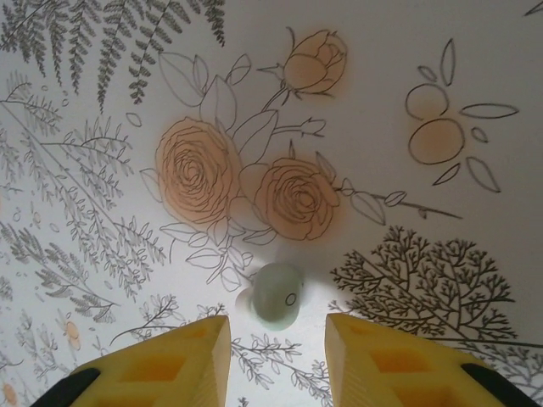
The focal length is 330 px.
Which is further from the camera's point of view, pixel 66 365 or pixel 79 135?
pixel 66 365

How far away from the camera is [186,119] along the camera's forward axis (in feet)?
0.392

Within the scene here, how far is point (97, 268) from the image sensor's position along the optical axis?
16.5cm

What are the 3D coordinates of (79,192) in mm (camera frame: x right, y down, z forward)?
(-95, -5, 160)

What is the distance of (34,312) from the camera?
210 millimetres

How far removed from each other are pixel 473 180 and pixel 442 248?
0.063 feet

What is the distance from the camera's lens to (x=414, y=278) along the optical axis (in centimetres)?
9.2

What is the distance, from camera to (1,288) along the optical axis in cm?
22.7

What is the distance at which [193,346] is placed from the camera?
72 mm

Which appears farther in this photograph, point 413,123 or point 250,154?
point 250,154

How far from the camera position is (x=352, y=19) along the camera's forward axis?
86 millimetres

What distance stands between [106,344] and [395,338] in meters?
0.161

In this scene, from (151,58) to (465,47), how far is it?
0.335 feet

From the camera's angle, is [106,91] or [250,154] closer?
[250,154]

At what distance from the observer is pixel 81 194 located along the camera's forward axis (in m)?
0.159

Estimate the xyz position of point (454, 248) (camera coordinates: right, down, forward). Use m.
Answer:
(0.047, 0.012, 0.085)

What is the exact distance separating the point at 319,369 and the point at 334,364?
34 mm

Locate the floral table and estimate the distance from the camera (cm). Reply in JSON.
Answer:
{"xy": [440, 68], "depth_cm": 7.9}
